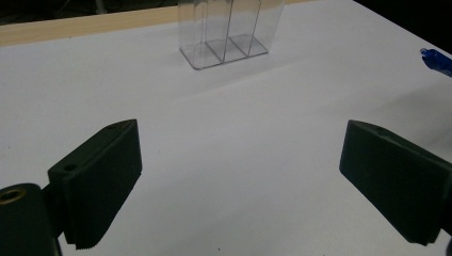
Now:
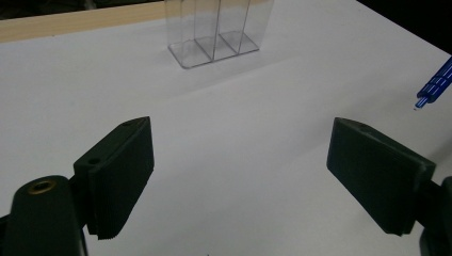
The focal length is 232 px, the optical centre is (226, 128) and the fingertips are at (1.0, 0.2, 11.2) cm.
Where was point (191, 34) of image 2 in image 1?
[202, 37]
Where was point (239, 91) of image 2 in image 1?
[249, 92]
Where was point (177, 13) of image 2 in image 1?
[190, 17]
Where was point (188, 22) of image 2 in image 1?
[200, 26]
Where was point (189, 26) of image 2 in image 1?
[201, 29]
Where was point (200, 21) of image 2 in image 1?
[212, 25]
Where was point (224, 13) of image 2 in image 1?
[235, 17]
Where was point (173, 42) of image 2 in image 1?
[185, 44]
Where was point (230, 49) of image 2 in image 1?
[240, 52]
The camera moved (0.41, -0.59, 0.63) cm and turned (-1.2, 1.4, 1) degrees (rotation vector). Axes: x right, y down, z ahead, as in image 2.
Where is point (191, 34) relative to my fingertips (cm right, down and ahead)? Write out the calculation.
Same point in image 1: (202, 37)
Lens distortion: small
Corrected for the turn = (202, 37) rotated by (1.2, -1.4, -1) degrees = (194, 32)
Disparity in x = 194 - 191 = 3 px, too small to triangulate
Estimated depth ≈ 26.8 cm
Right of the camera = (x - centre x) * depth / focal length = (191 - 226) * 26.8 / 232 = -4.0 cm
Down from the camera = (y - centre y) * depth / focal length = (34 - 128) * 26.8 / 232 = -10.9 cm
From the fingertips = (right, down, depth) - fingertips = (-4.0, -10.9, 26.8) - (1.0, 0.2, 11.2) = (-5.0, -11.1, 15.6) cm
Between the fingers? no
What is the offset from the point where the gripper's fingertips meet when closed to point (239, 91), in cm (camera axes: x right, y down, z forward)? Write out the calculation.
Same point in image 1: (249, 92)
Lens distortion: small
Corrected for the turn = (249, 92) rotated by (1.2, -1.4, -1) degrees = (243, 87)
Disparity in x = 243 - 239 = 4 px, too small to triangulate
Estimated depth ≈ 29.0 cm
Right of the camera = (x - centre x) * depth / focal length = (239 - 226) * 29.0 / 232 = 1.6 cm
Down from the camera = (y - centre y) * depth / focal length = (91 - 128) * 29.0 / 232 = -4.6 cm
From the fingertips = (right, down, depth) - fingertips = (1.6, -4.6, 29.0) - (1.0, 0.2, 11.2) = (0.6, -4.8, 17.8) cm
Between the fingers? no
